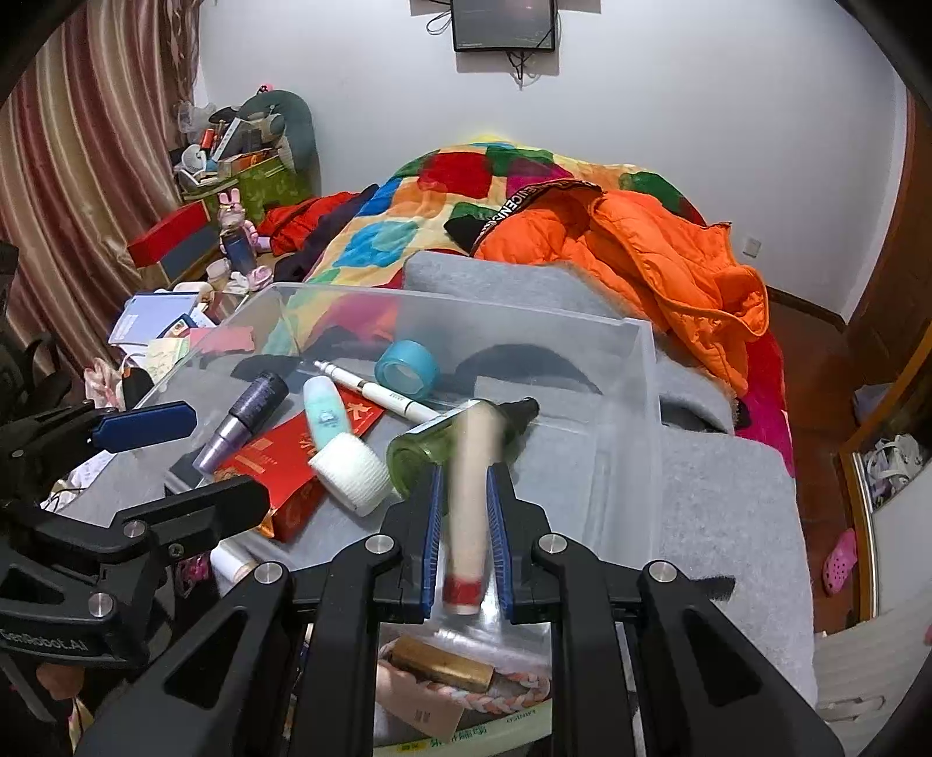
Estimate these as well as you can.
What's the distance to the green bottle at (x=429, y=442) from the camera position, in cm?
~14.2 cm

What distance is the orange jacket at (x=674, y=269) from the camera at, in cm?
~30.9 cm

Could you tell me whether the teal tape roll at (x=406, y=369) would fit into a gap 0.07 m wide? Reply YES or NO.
YES

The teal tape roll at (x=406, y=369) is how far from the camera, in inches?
~8.8 in

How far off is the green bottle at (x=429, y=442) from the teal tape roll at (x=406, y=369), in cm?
~9.1 cm

